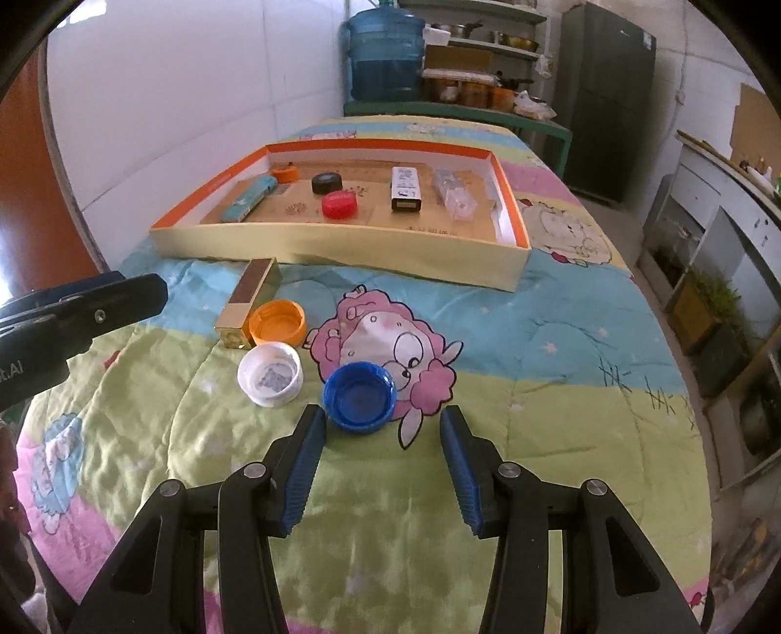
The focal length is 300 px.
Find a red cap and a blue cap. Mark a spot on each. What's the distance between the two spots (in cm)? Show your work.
Red cap: pixel (340, 206), depth ≈ 22.6 cm
Blue cap: pixel (359, 395), depth ≈ 13.0 cm
Difference in the image plane ≈ 13.2 cm
Depth difference = 22.6 − 13.0 = 9.6 cm
Total distance = √(difference in the image plane² + depth difference²) = √(13.2² + 9.6²) = 16.3 cm
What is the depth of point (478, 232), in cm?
22.1
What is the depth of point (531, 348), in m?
0.15
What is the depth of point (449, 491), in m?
0.10
